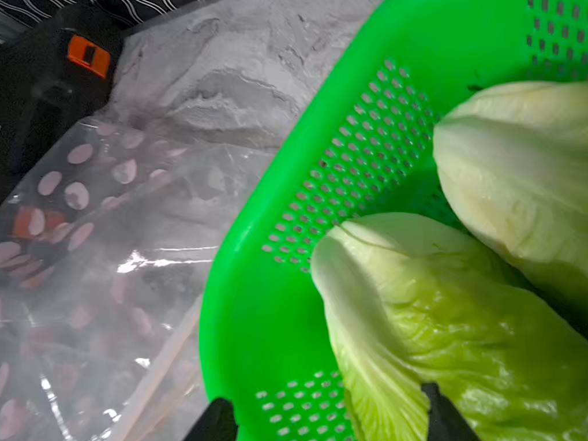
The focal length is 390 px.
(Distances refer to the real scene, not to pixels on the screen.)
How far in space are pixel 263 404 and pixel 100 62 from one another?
20.64 inches

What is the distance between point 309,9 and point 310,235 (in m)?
0.254

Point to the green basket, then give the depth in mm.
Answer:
(321, 150), 218 mm

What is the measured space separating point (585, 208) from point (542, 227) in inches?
0.68

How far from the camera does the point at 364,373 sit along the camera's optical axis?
6.93 inches

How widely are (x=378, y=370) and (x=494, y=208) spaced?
3.37 inches

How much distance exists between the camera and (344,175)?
0.232 meters

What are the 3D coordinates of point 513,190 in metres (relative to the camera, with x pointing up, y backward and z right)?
(0.012, -0.161, 0.096)

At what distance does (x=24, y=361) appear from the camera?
360 millimetres

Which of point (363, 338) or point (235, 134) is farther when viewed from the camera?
point (235, 134)

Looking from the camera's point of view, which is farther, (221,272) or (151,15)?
(151,15)

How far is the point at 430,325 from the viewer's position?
0.161 m

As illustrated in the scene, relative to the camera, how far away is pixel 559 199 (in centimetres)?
14.6

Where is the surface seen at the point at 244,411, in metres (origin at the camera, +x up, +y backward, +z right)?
(-0.087, -0.200, -0.023)

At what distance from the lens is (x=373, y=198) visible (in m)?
0.248

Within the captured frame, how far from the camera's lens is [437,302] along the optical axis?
0.528 feet

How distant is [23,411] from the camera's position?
0.340m

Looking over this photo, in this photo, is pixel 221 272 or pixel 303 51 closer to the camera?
pixel 221 272
